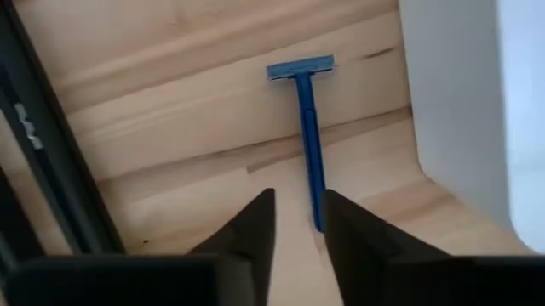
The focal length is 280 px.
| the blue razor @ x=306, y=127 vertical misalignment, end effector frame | Up 14 mm |
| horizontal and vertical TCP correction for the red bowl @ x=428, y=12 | No red bowl in this image |
